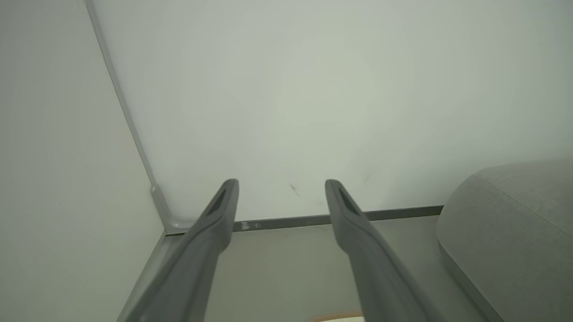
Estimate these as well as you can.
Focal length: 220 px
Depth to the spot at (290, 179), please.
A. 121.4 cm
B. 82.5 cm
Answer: B. 82.5 cm
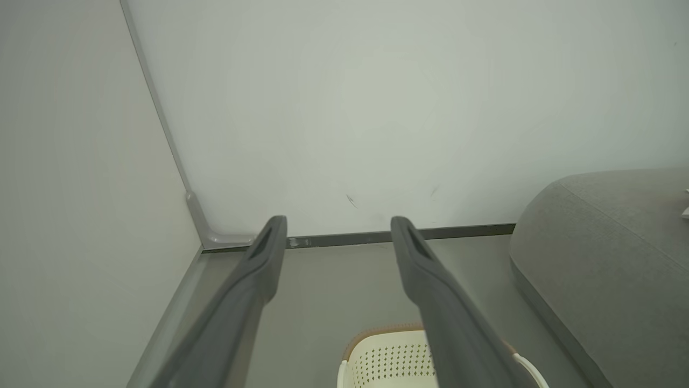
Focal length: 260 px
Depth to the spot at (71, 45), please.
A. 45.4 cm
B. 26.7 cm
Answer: A. 45.4 cm
